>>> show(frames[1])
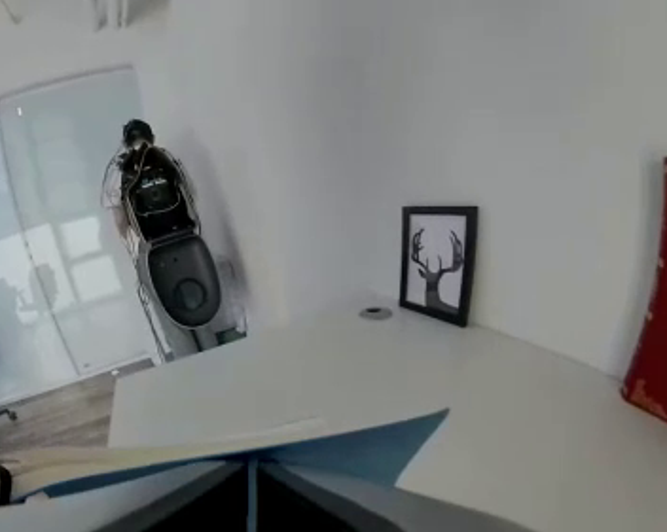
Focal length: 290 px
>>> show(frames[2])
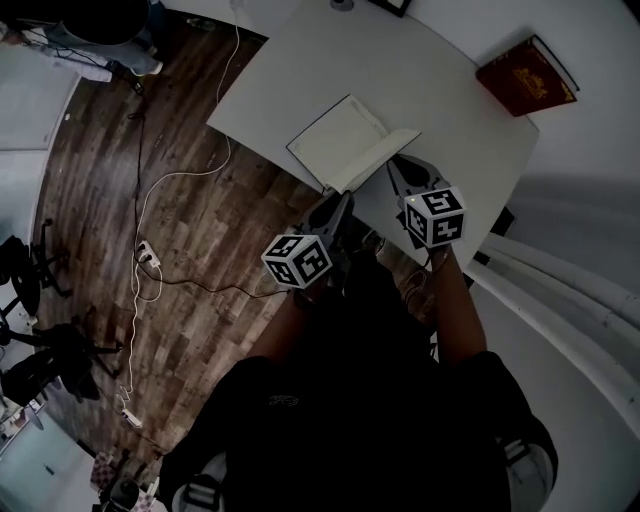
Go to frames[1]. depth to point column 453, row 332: 19 inches
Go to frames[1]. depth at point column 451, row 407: 12 inches
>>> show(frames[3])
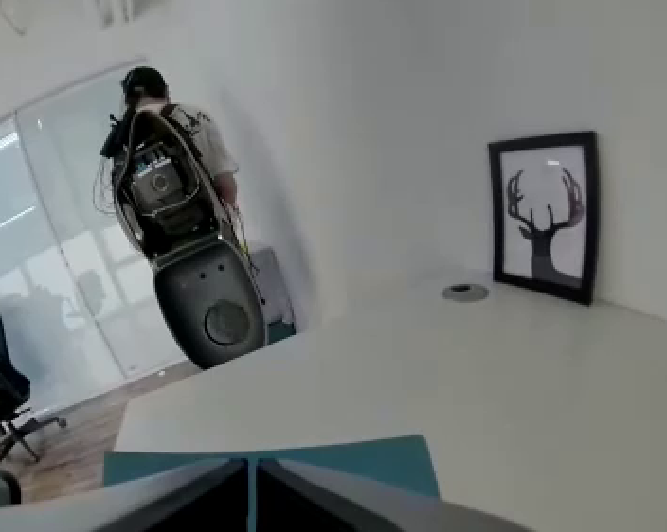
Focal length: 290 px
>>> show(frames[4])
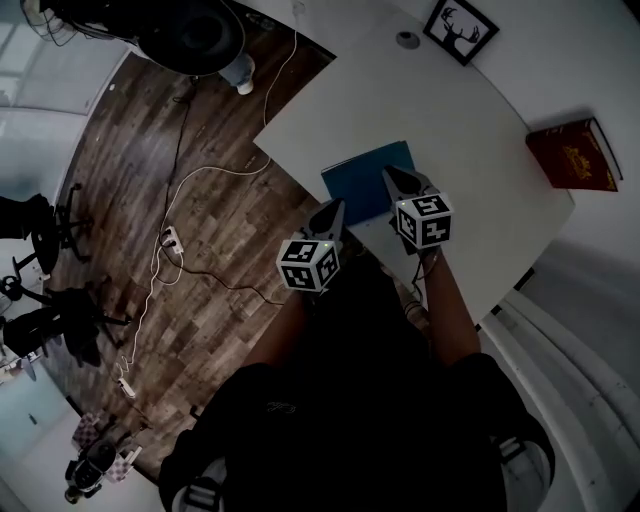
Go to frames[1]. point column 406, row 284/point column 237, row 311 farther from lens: point column 237, row 311
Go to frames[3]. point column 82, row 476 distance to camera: 33 inches
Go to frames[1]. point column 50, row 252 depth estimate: 58 inches
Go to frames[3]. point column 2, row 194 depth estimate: 49 inches
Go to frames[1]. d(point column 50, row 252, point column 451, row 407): 98 inches
